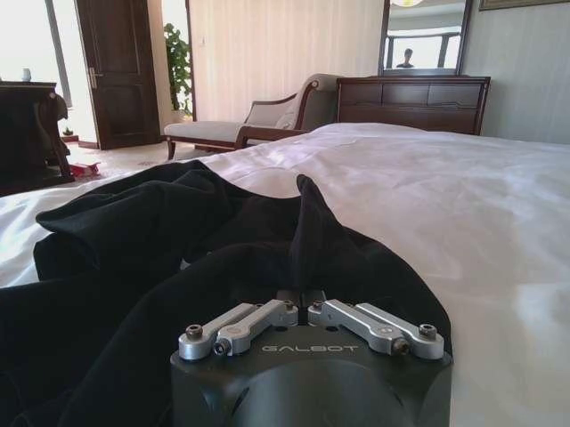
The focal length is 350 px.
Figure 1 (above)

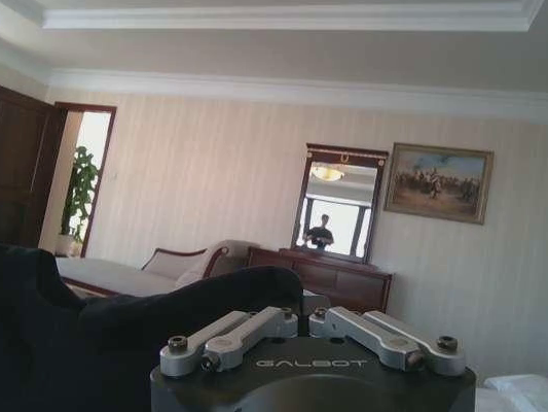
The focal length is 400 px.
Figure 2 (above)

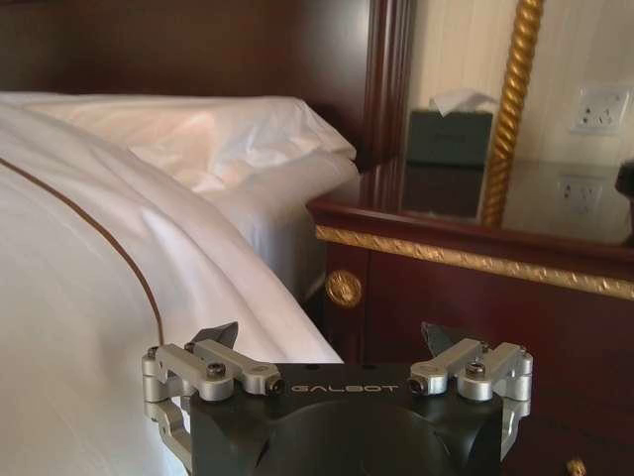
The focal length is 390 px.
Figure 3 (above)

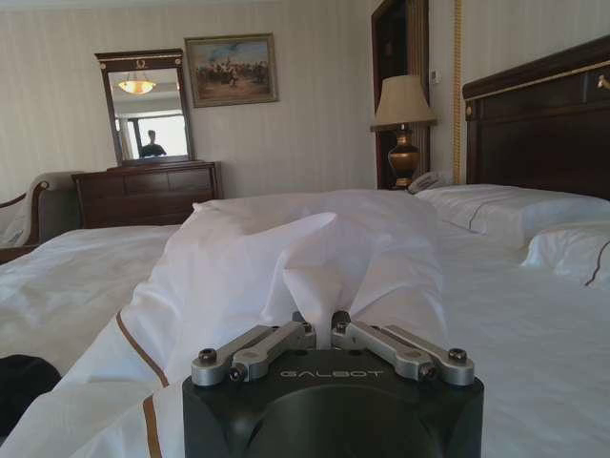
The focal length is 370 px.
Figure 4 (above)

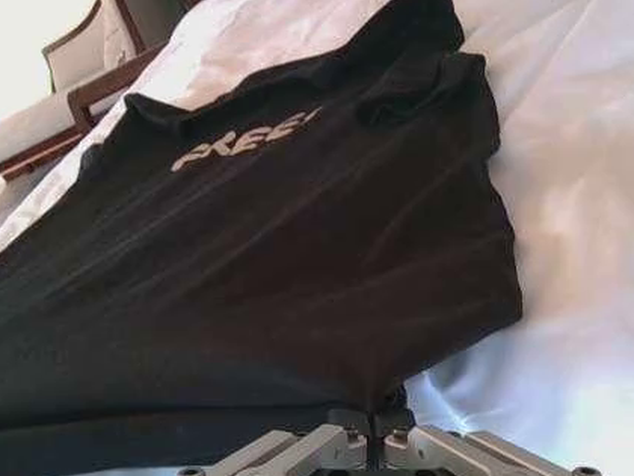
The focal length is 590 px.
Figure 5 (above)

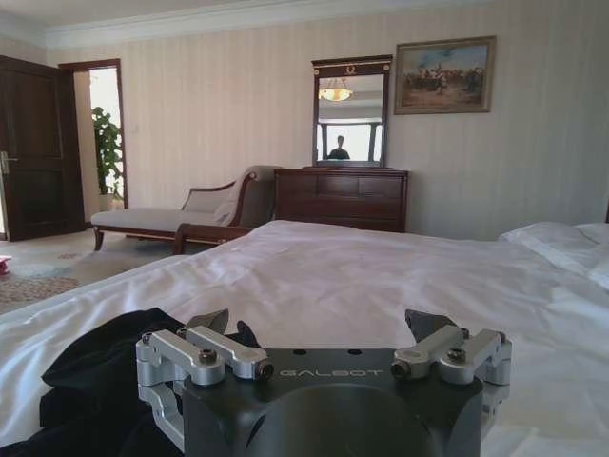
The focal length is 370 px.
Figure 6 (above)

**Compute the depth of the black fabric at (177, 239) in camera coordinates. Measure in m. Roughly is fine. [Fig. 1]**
0.27 m

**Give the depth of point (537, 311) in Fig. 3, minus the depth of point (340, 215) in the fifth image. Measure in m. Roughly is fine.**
0.08 m

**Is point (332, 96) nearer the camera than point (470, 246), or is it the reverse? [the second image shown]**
point (470, 246)

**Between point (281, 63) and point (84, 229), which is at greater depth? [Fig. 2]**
point (84, 229)

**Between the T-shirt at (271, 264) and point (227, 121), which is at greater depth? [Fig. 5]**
point (227, 121)

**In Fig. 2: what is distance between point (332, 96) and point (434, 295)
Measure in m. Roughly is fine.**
2.00 m

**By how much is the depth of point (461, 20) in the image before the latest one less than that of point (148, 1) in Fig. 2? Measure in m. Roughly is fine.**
2.49 m

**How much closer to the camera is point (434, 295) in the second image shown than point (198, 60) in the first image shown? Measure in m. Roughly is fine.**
0.96 m

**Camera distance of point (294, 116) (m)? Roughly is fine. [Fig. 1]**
3.05 m

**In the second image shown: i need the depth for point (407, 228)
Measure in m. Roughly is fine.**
3.45 m

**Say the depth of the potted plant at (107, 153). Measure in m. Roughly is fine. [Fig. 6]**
4.73 m

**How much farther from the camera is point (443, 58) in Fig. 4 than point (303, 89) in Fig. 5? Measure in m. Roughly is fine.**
1.68 m

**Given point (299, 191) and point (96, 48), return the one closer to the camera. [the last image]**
point (299, 191)

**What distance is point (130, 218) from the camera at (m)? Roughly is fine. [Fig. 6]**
3.63 m

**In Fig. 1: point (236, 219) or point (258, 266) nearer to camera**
point (258, 266)

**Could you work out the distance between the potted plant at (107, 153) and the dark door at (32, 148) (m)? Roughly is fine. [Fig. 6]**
0.79 m

